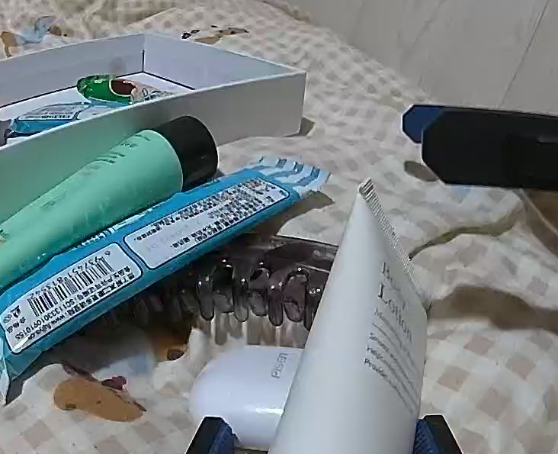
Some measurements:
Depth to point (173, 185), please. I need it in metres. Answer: 0.184
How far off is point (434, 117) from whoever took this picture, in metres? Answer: 0.106
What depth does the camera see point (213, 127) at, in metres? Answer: 0.228
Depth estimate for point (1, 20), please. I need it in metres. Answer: 0.386
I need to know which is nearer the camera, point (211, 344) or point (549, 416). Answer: point (549, 416)
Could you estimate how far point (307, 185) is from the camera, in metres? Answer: 0.176
